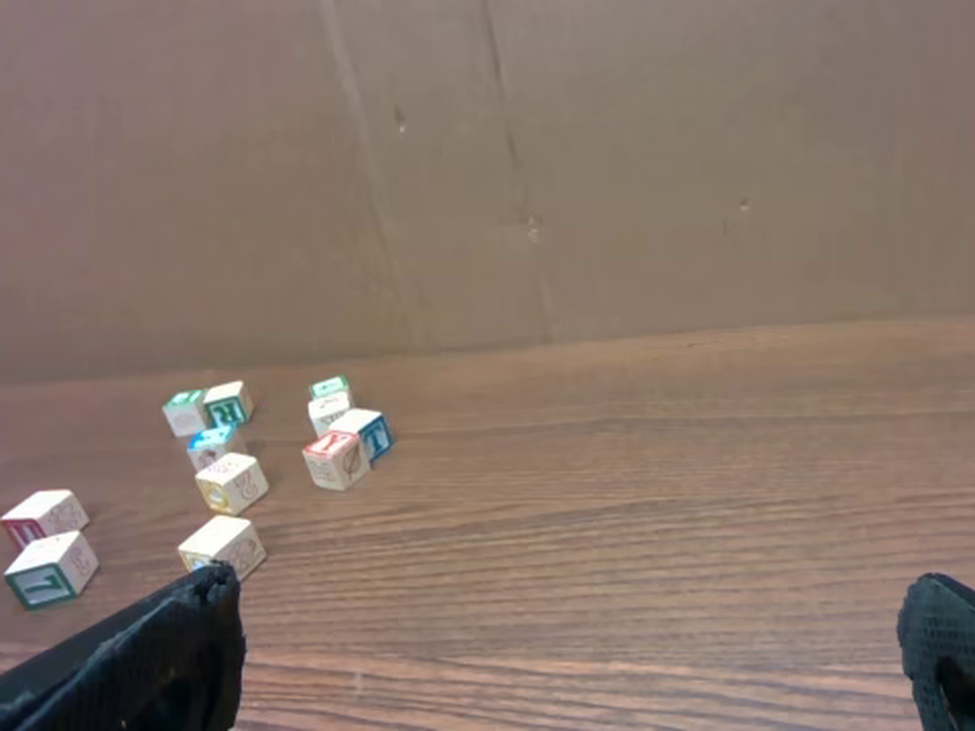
Need the left-right offset of the owl cube located at x=230, y=480 wrt the fingertips. -> 0.249 metres to the left
What is the projected distance from the fingertips to the owl cube located at x=230, y=480 along the approach direction? -> around 0.306 metres
